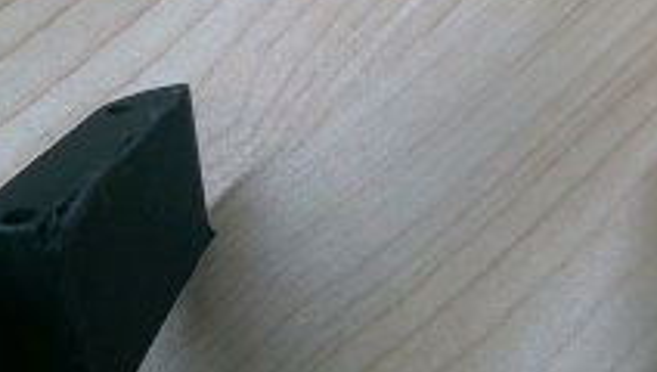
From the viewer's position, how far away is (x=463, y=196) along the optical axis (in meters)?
0.101

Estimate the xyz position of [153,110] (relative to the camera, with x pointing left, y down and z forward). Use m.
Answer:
(0.021, -0.010, 0.087)

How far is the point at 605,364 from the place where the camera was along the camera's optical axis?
90 mm

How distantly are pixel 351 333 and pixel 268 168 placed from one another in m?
0.029

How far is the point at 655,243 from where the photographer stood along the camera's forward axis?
0.095m

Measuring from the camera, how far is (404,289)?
97mm

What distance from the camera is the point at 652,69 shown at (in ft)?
0.345

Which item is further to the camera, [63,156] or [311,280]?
[311,280]

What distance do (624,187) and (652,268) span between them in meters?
0.013

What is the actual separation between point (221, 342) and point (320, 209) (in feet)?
0.077

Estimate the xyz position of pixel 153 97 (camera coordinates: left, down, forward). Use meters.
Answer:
(0.023, -0.012, 0.092)

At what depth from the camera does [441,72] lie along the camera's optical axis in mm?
109

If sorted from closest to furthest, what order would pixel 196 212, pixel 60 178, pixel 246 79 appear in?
pixel 60 178
pixel 196 212
pixel 246 79

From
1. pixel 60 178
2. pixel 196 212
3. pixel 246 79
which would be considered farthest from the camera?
pixel 246 79

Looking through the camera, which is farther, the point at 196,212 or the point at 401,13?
the point at 401,13

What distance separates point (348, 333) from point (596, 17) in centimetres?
6.7

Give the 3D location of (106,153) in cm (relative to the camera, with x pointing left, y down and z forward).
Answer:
(2.3, -0.4, 7.5)

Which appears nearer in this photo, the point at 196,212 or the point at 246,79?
the point at 196,212

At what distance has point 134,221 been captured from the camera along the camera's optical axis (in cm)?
7.7

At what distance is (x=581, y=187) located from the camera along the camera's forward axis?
0.326 ft

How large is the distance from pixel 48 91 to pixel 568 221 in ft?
0.282

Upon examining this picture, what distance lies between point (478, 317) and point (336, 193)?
0.028 m

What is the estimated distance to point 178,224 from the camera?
3.48 inches
